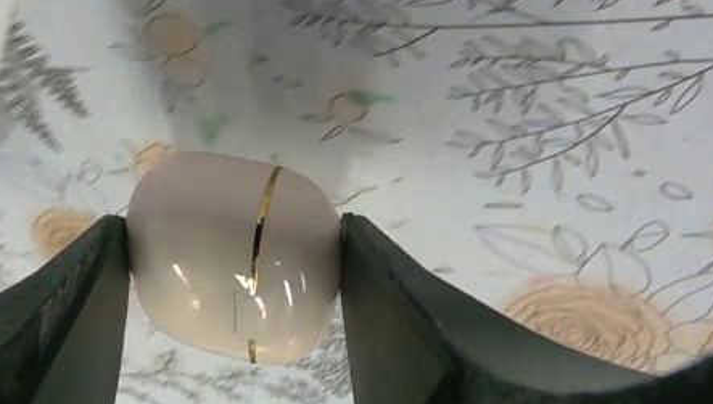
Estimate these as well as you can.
Compare the charging case located at [211, 276] with the spot at [446, 218]: which one is closer to the camera? Answer in a sentence. -> Between the spot at [446, 218] and the charging case located at [211, 276], the nearer to the camera turns out to be the charging case located at [211, 276].
Could you estimate how far the spot at [507, 65] is from the camera? Round it. Answer in a sentence. -> Relative to the camera, the spot at [507, 65] sits at a depth of 14 cm.
What's the distance from my viewpoint to the spot at [182, 362]? Round it. Tell me briefly. -> The depth of the spot at [182, 362] is 25 cm.
What's the 3D distance the spot at [169, 39] to the charging case located at [211, 276]? Round it. Answer in a sentence. -> In the real scene, the spot at [169, 39] and the charging case located at [211, 276] are separated by 6 cm, point to point.
Who is nearer to the camera, the spot at [169, 39] or the spot at [206, 374]? Answer in a sentence. -> The nearer to the camera, of the spot at [169, 39] and the spot at [206, 374], is the spot at [169, 39].
How far does the spot at [277, 193] lie from the point of view of this shot? Round it. Answer in a sentence. -> The estimated depth of the spot at [277, 193] from the camera is 13 cm.
